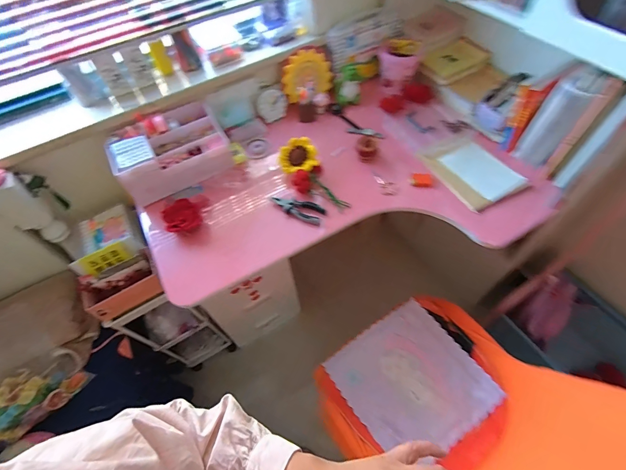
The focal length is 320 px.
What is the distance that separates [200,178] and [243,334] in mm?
751

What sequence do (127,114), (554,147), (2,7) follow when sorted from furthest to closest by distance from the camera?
1. (127,114)
2. (554,147)
3. (2,7)

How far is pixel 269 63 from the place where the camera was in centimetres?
98.0

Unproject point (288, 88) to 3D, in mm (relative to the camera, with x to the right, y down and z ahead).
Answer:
(-78, -462, 1020)

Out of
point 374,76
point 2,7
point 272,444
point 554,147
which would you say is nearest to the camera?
point 272,444

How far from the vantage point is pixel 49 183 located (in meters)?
0.885

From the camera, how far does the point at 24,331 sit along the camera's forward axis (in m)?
0.897

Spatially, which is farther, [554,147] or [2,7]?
[554,147]

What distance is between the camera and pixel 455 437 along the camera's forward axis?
798mm

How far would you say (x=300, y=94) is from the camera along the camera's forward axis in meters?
0.986

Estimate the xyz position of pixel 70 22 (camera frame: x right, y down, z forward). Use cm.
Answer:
(-55.2, -48.3, 73.5)

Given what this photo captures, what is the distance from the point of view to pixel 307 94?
989 mm

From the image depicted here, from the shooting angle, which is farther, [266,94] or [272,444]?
[266,94]

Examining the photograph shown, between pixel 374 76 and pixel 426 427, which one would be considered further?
pixel 374 76

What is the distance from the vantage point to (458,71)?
104.8 centimetres

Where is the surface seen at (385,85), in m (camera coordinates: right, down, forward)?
(0.249, -0.516, 1.111)

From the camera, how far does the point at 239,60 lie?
3.160ft

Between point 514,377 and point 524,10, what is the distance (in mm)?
847

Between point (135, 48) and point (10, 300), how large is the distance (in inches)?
35.09

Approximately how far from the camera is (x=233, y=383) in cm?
148.8

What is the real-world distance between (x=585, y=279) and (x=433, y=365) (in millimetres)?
568

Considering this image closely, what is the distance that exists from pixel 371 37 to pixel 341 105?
0.225 m

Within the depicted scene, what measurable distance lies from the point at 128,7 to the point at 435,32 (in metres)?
0.938
